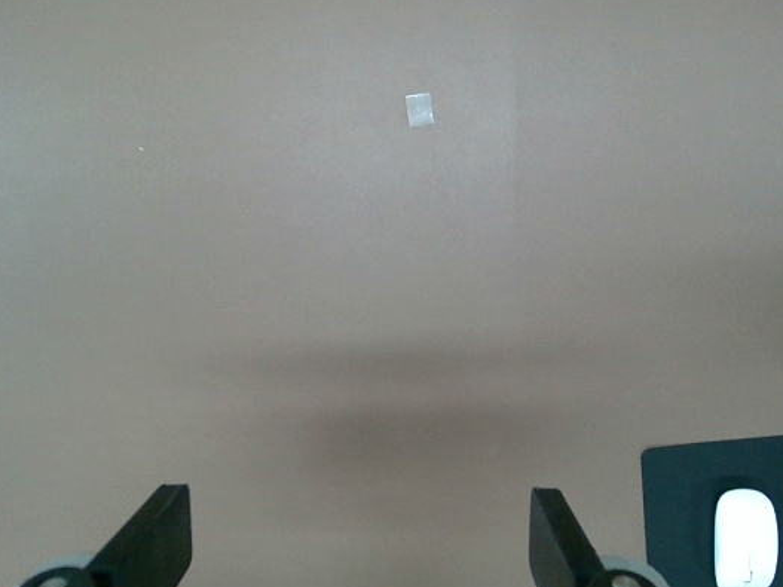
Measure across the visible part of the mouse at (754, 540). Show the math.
Physical size ≈ 5.9 cm
Edges: (715, 540), (777, 540)
Size in pixels = 777 - 715 = 62 px
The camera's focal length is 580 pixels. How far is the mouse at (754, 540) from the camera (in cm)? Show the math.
Depth = focal length × physical size / size in pixels = 580 × 5.9 / 62 = 55.2 cm
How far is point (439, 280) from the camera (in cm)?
57.4
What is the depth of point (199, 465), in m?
0.607
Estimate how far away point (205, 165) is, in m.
0.570
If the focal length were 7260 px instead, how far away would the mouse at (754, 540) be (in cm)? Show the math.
Depth = focal length × physical size / size in pixels = 7260 × 5.9 / 62 = 690.9 cm
